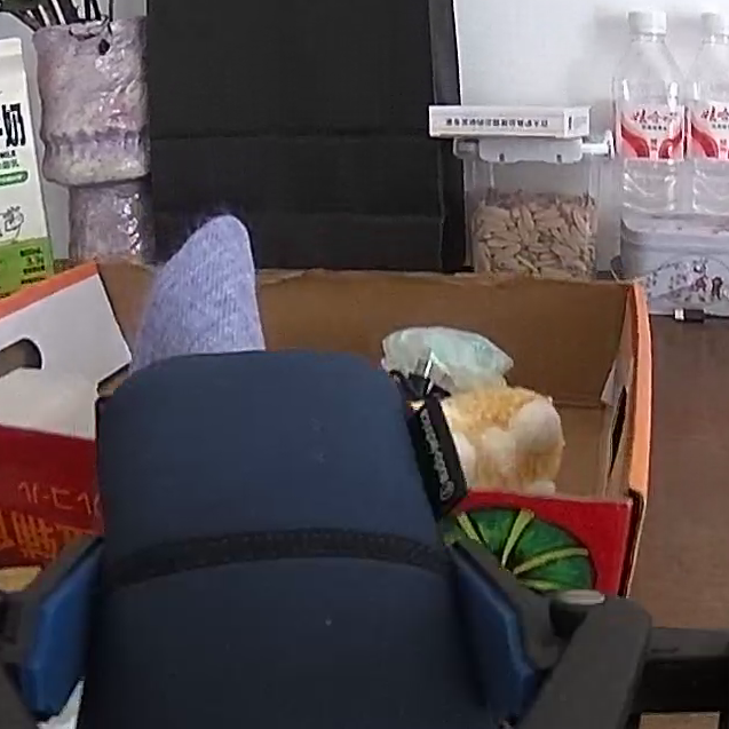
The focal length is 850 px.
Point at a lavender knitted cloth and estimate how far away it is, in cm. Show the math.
Pixel: (205, 294)
Edges: (149, 297), (255, 281)
Apparent size = sqrt((255 - 149)^2 + (297 - 281)^2) = 107 px
Actual size ≈ 4.2 cm
Distance from the camera = focal length * actual size / apparent size = 850 * 4.2 / 107 = 33.4 cm
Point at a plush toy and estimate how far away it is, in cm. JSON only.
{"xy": [509, 438], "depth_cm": 30.6}
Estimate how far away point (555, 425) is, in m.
0.313
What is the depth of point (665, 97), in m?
0.623
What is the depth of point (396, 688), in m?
0.104
